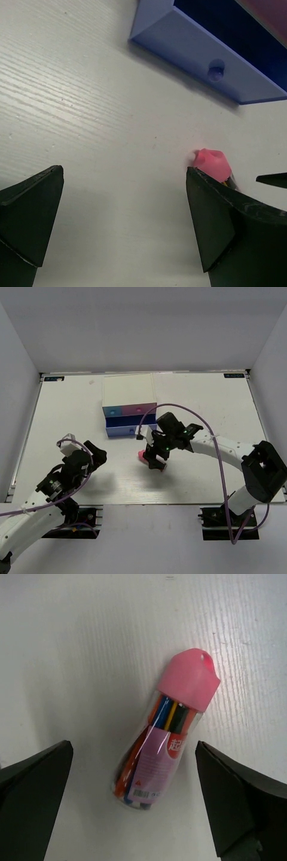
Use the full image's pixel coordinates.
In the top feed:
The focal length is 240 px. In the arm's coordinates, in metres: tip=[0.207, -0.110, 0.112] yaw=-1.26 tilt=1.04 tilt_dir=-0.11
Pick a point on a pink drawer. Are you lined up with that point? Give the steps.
Pink drawer: at (283, 24)
Where the gripper would land if it went straight down: (68, 163)
Offset right in the picture: about 0.213 m
Offset up in the picture: about 0.160 m
Picture right, in the arm's axes = (cos(yaw), sin(yaw)) = (cos(-1.26), sin(-1.26)) = (0.306, -0.952)
Picture up, in the arm's axes = (-sin(yaw), cos(yaw)) = (0.952, 0.306)
Move = offset right * picture right + offset up * picture up = 0.213 * (0.306, -0.952) + 0.160 * (0.952, 0.306) = (0.217, -0.154) m
New position = tip + move = (0.207, -0.110) + (0.217, -0.154) = (0.424, -0.264) m
Distance to move = sqrt(0.217^2 + (-0.154)^2) = 0.266 m
Lined up (within 0.02 m)? 0.266 >= 0.02, so no
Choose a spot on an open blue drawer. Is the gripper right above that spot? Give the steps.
Open blue drawer: at (208, 51)
Where the gripper would land if it went straight down: (68, 163)
Offset right in the picture: about 0.131 m
Offset up in the picture: about 0.123 m
Picture right, in the arm's axes = (cos(yaw), sin(yaw)) = (cos(-1.26), sin(-1.26)) = (0.306, -0.952)
Picture up, in the arm's axes = (-sin(yaw), cos(yaw)) = (0.952, 0.306)
Move = offset right * picture right + offset up * picture up = 0.131 * (0.306, -0.952) + 0.123 * (0.952, 0.306) = (0.157, -0.087) m
New position = tip + move = (0.207, -0.110) + (0.157, -0.087) = (0.364, -0.197) m
Distance to move = sqrt(0.157^2 + (-0.087)^2) = 0.179 m
Lined up (within 0.02 m)? 0.179 >= 0.02, so no
